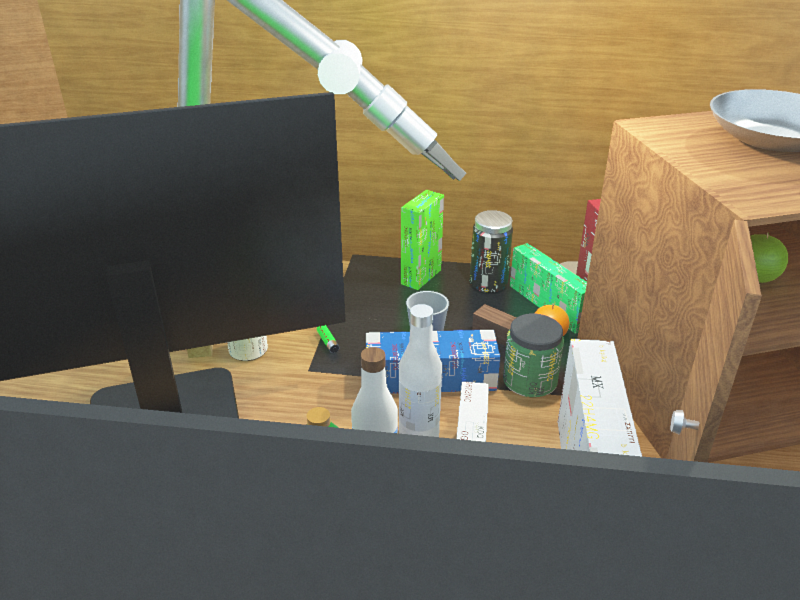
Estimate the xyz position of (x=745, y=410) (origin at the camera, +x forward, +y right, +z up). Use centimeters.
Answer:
(116.6, 53.4, -17.1)

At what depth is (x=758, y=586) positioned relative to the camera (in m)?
0.763

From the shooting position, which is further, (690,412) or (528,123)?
(528,123)

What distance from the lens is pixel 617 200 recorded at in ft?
3.665

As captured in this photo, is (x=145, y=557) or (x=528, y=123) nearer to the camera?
(x=145, y=557)

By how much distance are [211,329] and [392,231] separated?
29.86 inches

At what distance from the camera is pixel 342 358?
128.4 centimetres

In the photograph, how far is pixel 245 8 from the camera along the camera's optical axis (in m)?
1.083

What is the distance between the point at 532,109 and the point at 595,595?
1.053m

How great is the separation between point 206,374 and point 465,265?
57.2 cm

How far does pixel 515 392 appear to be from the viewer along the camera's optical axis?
3.948 ft

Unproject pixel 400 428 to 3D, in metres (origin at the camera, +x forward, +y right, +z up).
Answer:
(1.107, 0.001, -0.189)

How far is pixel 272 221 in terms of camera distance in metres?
1.035

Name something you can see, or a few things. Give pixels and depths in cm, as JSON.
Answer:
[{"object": "battery", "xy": [328, 339], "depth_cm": 129.9}, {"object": "jar", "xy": [533, 355], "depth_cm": 114.9}]

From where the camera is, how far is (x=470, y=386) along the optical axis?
1078mm

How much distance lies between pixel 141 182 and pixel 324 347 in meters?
0.467

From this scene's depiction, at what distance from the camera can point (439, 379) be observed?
1050 millimetres
